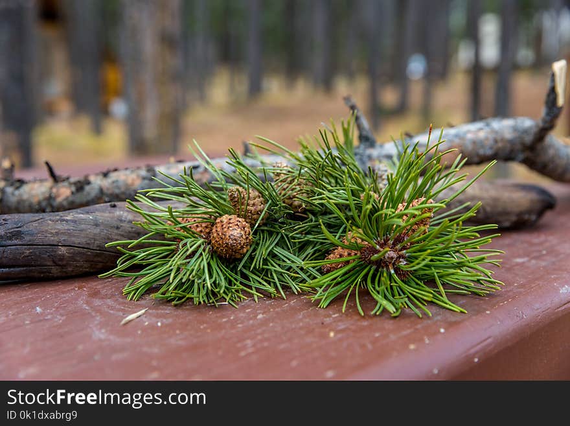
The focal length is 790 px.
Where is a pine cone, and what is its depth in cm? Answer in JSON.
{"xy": [290, 187], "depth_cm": 59.5}
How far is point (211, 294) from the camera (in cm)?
55.0
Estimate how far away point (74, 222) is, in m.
0.623
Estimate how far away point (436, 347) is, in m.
0.468
